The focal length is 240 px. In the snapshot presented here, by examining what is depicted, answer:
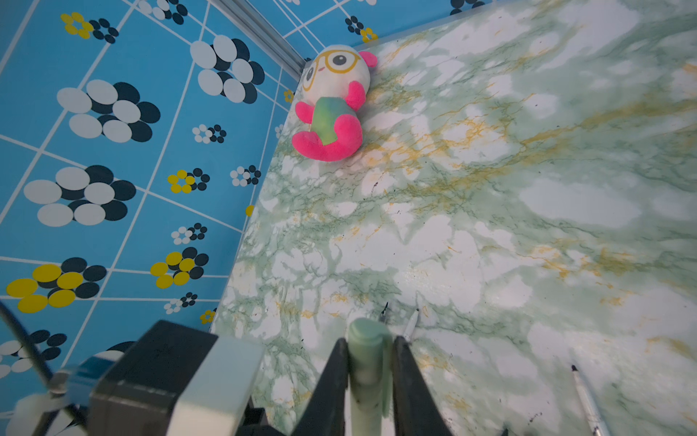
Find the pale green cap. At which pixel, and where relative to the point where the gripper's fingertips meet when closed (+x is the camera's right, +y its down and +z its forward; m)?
(367, 334), offset (0.001, -0.010, -0.010)

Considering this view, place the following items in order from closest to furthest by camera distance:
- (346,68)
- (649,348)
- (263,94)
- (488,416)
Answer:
(649,348)
(488,416)
(346,68)
(263,94)

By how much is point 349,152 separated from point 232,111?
353 millimetres

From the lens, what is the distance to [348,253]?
358 mm

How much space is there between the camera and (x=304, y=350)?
1.171ft

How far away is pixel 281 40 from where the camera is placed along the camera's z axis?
1.908ft

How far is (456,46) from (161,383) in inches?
16.92

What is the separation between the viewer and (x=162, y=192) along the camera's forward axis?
482 mm

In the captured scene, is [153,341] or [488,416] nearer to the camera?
[153,341]

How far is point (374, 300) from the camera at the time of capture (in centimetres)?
31.3

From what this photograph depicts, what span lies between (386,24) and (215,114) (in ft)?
1.308

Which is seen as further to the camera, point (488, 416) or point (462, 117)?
point (462, 117)

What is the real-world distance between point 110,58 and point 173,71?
0.275 feet

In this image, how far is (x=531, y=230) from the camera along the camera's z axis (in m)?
0.236

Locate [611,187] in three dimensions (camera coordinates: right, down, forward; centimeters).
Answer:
(21.1, -2.0, 21.1)

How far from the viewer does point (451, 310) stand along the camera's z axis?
257mm

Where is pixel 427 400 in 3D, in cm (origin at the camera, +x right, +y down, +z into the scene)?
(1.5, 4.6, 6.3)

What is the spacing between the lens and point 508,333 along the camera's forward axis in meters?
0.225
